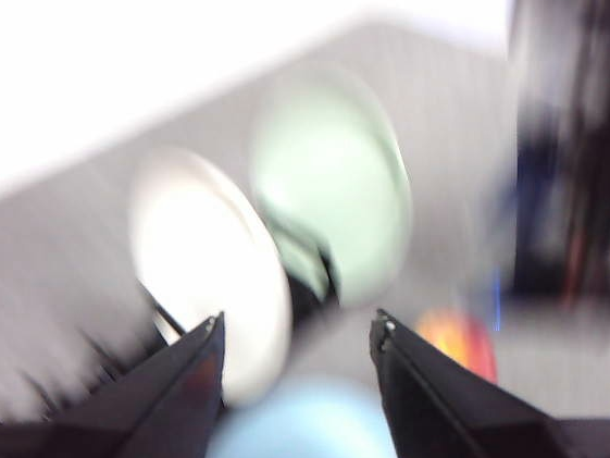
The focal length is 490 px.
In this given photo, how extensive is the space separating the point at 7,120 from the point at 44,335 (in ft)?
1.171

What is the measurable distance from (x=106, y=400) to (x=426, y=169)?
0.638 m

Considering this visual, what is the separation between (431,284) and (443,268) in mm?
28

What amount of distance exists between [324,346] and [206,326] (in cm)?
40.2

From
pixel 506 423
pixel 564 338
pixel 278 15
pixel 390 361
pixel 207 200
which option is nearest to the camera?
pixel 506 423

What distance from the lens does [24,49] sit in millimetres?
684

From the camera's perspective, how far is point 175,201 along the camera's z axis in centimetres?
47.4

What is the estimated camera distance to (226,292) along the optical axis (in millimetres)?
460

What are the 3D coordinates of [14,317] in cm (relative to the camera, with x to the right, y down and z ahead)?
(-33.0, 10.0, 56.2)

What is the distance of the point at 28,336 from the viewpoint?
54.0 cm

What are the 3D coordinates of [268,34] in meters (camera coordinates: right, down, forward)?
(-0.072, -0.378, 0.959)

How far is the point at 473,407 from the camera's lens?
3.26 inches

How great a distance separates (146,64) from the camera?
2.686ft

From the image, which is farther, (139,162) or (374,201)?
(139,162)

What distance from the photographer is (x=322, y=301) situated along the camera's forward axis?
512mm

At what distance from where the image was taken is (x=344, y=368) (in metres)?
0.488

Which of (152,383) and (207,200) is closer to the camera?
(152,383)

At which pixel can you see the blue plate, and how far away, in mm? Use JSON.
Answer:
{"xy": [302, 438], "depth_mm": 434}
